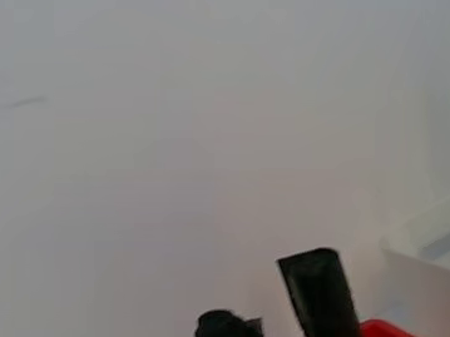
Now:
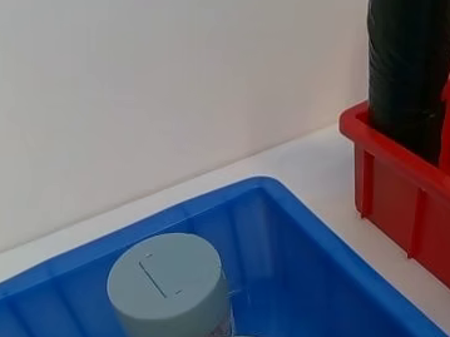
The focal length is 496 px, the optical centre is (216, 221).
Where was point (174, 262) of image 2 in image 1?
out of view
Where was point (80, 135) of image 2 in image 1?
out of view
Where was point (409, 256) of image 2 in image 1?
out of view
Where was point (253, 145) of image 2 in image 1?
out of view
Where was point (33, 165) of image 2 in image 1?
out of view
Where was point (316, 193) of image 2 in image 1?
out of view
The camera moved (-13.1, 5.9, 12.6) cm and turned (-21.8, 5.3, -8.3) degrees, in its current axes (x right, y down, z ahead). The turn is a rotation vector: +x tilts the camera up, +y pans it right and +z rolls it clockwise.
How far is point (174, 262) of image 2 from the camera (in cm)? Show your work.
In image 1: out of view, so can't triangulate
Depth ≈ 19.7 cm
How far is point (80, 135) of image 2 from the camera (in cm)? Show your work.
In image 1: out of view, so can't triangulate
Depth ≈ 33.1 cm
